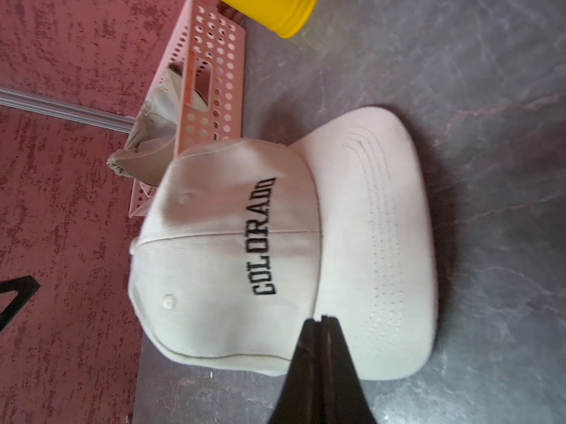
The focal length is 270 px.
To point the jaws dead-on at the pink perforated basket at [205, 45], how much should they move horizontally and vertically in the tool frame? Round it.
The gripper should go 15cm left and 8cm up.
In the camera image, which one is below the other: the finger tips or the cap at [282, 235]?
In the camera image, the finger tips are below the cap at [282, 235].
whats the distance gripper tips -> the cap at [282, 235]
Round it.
Distance is 9cm.
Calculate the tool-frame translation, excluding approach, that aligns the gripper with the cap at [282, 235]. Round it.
Go 3cm left and 2cm down.
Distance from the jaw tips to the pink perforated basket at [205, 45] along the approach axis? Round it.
I'd say 32cm.
